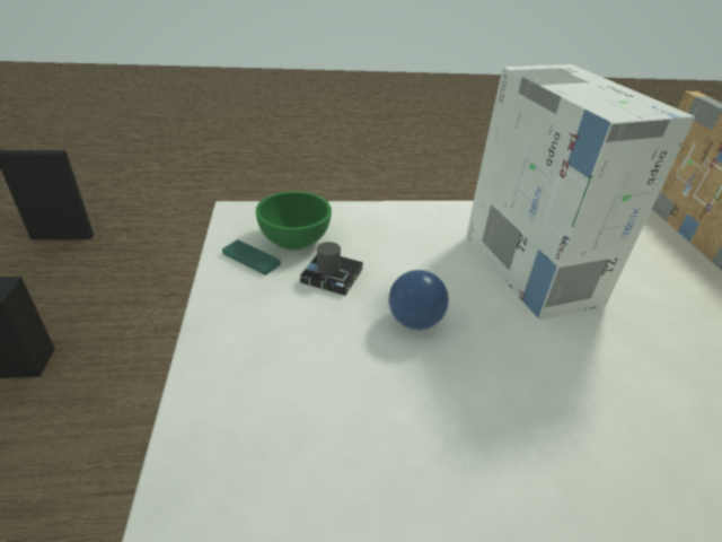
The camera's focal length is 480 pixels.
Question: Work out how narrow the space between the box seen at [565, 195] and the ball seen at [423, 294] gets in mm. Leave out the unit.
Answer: 110

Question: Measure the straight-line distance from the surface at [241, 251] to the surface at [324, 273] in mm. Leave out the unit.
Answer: 120

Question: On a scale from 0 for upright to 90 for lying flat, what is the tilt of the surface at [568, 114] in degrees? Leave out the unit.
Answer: 0

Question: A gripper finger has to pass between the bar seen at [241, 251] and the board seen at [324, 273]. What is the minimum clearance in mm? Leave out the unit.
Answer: 39

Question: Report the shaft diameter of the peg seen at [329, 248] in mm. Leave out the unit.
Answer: 29

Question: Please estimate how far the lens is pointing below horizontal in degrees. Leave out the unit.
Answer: 37

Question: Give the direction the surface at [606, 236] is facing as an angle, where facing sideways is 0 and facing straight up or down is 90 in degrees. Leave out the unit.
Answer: 0

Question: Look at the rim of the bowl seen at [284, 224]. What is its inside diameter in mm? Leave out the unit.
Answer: 91

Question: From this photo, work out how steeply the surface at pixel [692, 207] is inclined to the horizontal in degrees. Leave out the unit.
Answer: 90

